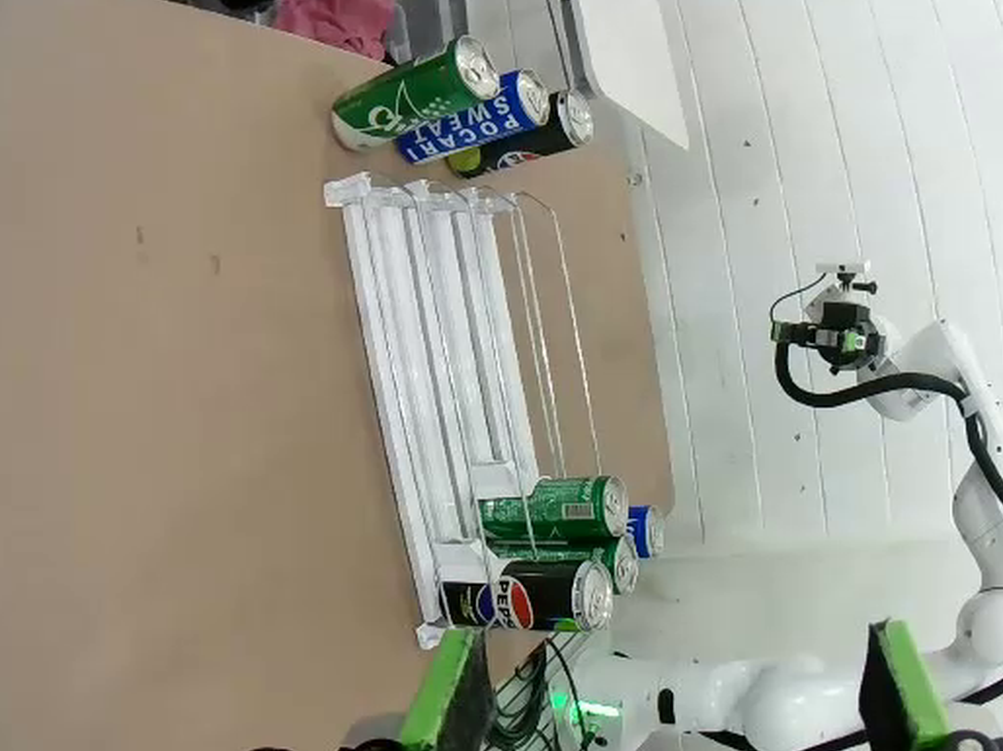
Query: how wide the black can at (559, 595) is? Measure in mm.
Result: 51
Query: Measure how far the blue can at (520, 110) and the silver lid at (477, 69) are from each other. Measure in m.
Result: 0.074
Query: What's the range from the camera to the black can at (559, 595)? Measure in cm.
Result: 51.1
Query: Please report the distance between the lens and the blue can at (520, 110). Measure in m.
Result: 0.530
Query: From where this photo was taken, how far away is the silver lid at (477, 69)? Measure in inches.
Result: 18.1
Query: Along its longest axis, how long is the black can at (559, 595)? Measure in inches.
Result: 5.3
